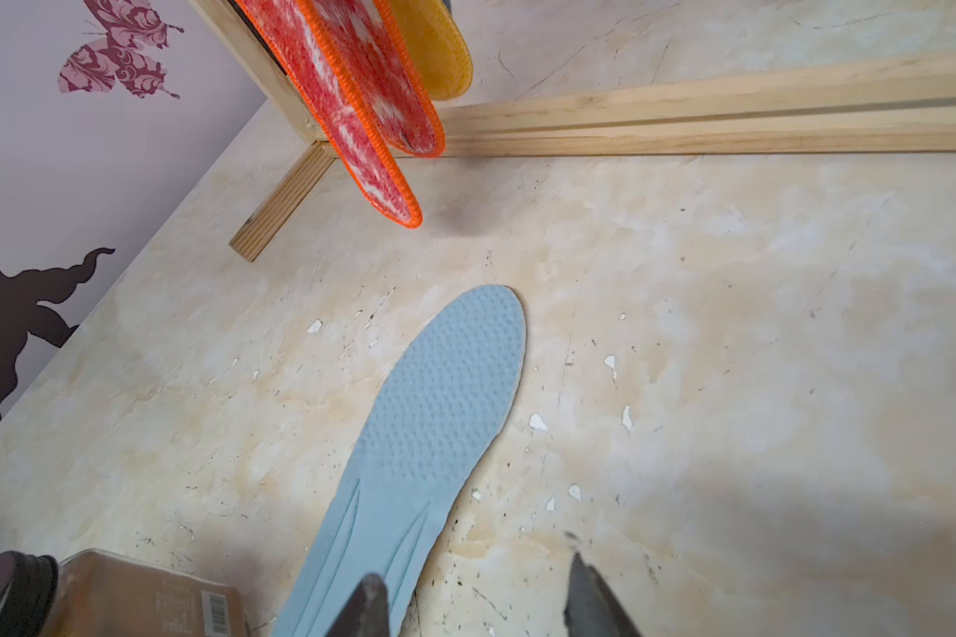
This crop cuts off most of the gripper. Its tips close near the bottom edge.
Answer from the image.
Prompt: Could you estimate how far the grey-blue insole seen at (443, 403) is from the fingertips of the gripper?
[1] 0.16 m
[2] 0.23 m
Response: [1] 0.16 m

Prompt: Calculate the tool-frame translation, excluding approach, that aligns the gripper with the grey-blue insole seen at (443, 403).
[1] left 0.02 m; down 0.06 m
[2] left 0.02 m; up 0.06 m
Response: [1] left 0.02 m; down 0.06 m

